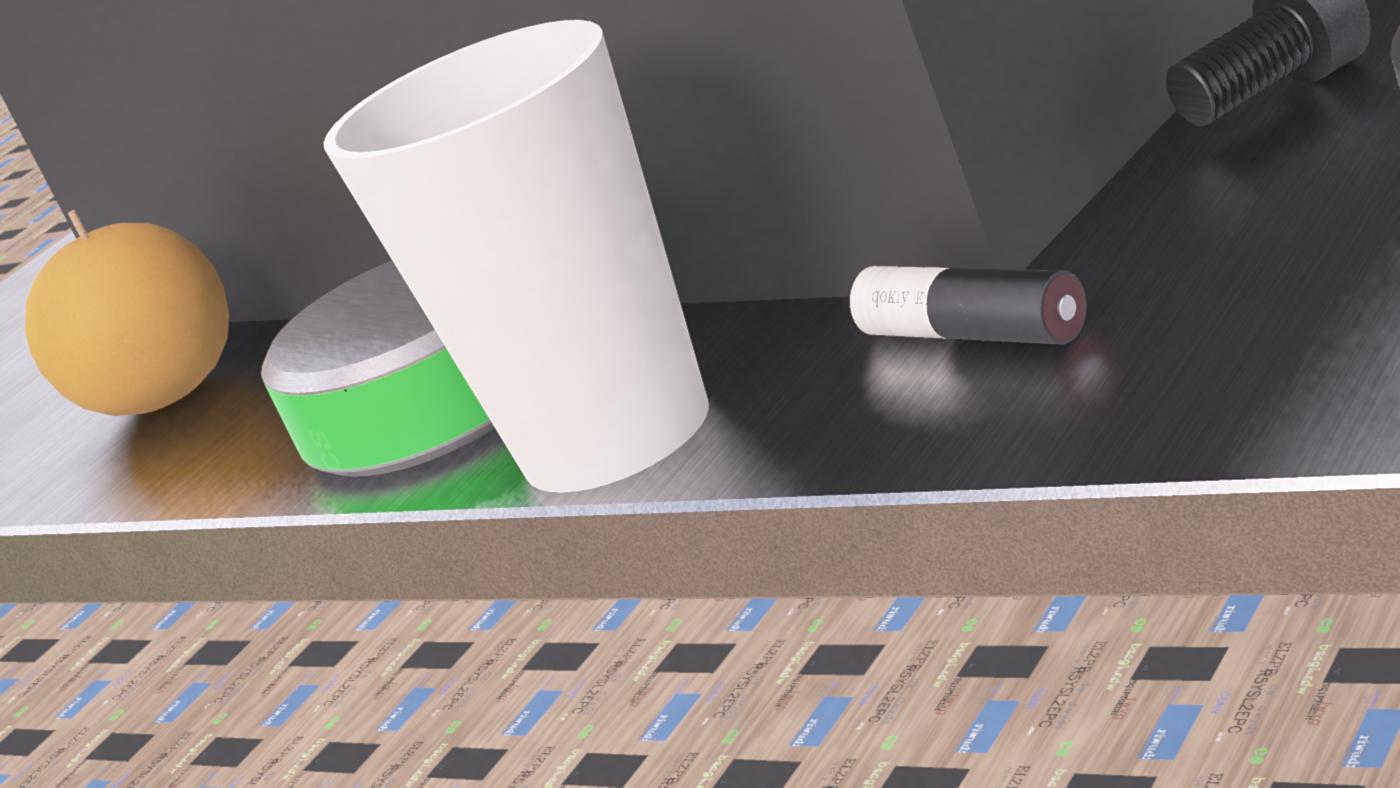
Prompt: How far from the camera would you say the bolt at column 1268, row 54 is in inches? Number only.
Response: 26.4

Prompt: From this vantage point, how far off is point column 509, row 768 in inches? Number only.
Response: 80.9

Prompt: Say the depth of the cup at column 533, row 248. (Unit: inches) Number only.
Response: 23.3

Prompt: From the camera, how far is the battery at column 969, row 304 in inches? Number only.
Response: 23.9

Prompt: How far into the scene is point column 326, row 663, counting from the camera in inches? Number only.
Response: 92.9

